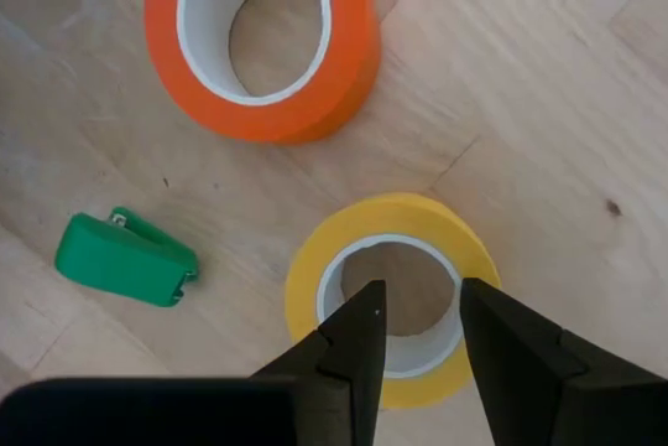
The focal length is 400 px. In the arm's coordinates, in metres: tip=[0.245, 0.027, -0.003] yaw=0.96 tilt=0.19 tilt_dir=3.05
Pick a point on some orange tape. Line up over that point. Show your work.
Orange tape: pixel (266, 62)
Where the gripper would land: (423, 284)
Offset right in the picture ≈ -0.043 m
Offset up in the picture ≈ 0.061 m
Picture right, in the arm's axes = (cos(yaw), sin(yaw)) = (cos(0.96), sin(0.96)) = (0.574, 0.819)
Picture up, in the arm's axes = (-sin(yaw), cos(yaw)) = (-0.819, 0.574)
Move = offset right × picture right + offset up × picture up = -0.043 × (0.574, 0.819) + 0.061 × (-0.819, 0.574) = (-0.075, 0.000) m
Target = tip + move = (0.245, 0.027) + (-0.075, 0.000) = (0.170, 0.027) m
Distance to move = √((-0.075)² + 0.000²) = 0.075 m
Lined up already (within 0.02 m)? 0.075 ≥ 0.02, so no
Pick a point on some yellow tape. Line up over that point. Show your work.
Yellow tape: pixel (322, 268)
Where the gripper would land: (423, 284)
Offset right in the picture ≈ -0.025 m
Offset up in the picture ≈ 0.010 m
Picture right, in the arm's axes = (cos(yaw), sin(yaw)) = (cos(0.96), sin(0.96)) = (0.574, 0.819)
Picture up, in the arm's axes = (-sin(yaw), cos(yaw)) = (-0.819, 0.574)
Move = offset right × picture right + offset up × picture up = -0.025 × (0.574, 0.819) + 0.010 × (-0.819, 0.574) = (-0.023, -0.015) m
Target = tip + move = (0.245, 0.027) + (-0.023, -0.015) = (0.222, 0.012) m
Distance to move = √((-0.023)² + (-0.015)²) = 0.027 m
Lined up already (within 0.02 m)? 0.027 ≥ 0.02, so no
